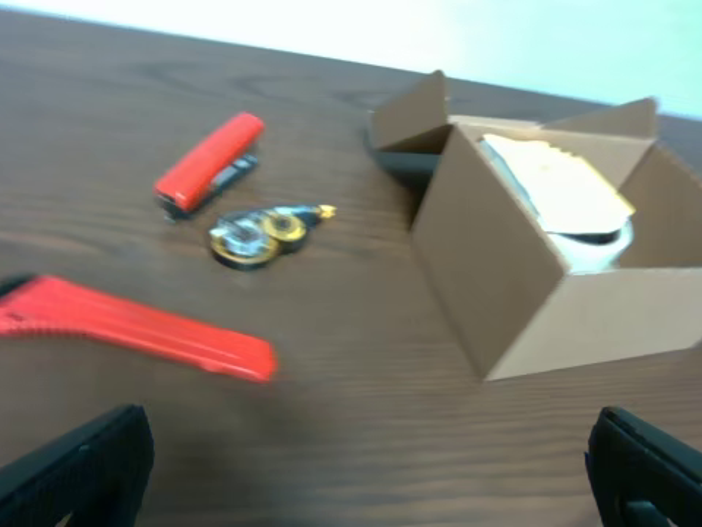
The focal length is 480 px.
In the left-right direction, the box located at column 543, row 319 is displaced from the claw by 93 mm to the right.
Looking down the gripper's axis, the fingertips are behind the box located at column 543, row 319 by 141 mm.
